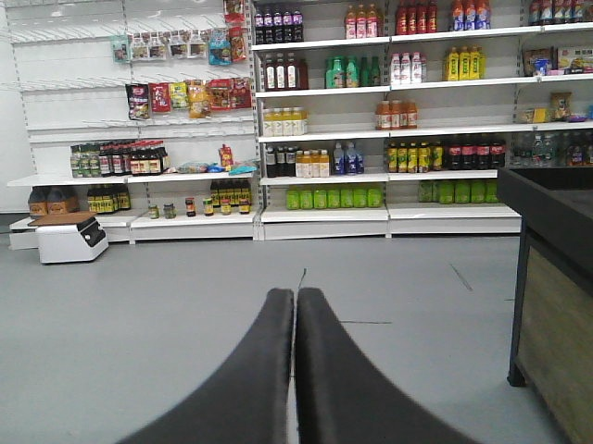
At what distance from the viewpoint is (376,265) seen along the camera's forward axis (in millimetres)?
2626

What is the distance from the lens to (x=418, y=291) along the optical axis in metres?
2.287

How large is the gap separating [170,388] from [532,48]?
295.6cm

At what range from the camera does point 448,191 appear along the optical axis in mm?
3210

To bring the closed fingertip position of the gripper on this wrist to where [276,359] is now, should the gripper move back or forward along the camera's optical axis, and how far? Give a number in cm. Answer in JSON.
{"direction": "back", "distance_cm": 3.8}

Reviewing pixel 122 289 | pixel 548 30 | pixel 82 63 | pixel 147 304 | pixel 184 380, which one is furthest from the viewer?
pixel 82 63

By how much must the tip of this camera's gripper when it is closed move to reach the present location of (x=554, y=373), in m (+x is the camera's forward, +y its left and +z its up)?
(1.125, -0.702, -0.416)

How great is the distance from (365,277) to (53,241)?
1.942 meters

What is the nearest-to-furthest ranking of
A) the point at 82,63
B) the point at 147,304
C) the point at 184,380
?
the point at 184,380, the point at 147,304, the point at 82,63

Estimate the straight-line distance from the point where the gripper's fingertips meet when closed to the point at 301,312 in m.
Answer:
0.018

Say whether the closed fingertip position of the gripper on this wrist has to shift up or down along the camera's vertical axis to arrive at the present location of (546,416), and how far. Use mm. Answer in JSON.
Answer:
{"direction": "down", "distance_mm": 608}

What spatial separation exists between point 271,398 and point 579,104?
145.27 inches

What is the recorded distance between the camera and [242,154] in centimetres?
345.4

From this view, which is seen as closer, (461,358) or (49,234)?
(461,358)

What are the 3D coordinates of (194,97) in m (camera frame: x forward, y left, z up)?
(3.320, 0.718, 0.797)

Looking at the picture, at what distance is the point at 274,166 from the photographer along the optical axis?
127.26 inches

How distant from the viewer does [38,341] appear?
6.549ft

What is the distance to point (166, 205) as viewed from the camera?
10.682ft

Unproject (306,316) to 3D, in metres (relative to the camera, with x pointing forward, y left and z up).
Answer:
(0.101, -0.003, -0.024)

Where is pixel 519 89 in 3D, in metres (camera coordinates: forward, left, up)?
(3.128, -1.526, 0.805)

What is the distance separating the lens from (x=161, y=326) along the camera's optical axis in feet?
6.762

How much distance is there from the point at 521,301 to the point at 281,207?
2148mm

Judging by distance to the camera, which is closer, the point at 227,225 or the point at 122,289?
the point at 122,289

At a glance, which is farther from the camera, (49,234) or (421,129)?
(421,129)

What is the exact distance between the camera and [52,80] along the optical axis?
11.108 ft

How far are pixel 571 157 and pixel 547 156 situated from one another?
0.144m

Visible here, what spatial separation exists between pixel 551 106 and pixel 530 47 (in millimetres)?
419
